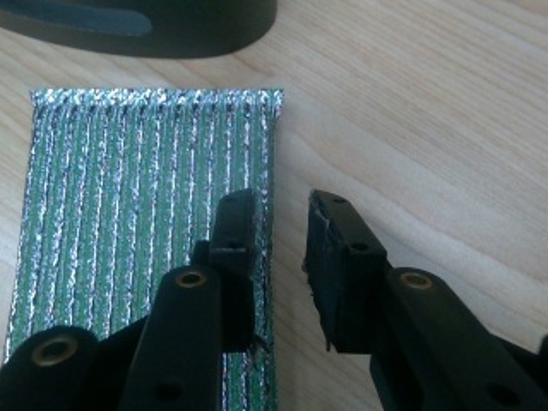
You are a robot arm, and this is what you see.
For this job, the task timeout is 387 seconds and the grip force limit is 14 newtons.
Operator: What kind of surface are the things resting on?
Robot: They are resting on a light surface with a wood grain.
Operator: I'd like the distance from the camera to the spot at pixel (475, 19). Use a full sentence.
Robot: The distance from the camera to the spot at pixel (475, 19) comes out to 16.4cm.
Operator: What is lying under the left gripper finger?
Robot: A green and silver striped pad.
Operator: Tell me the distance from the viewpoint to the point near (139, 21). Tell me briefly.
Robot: The point near (139, 21) sits 13.6cm from the camera.
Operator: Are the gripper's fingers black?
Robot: Yes, they are black.
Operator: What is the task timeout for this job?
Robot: 387 seconds
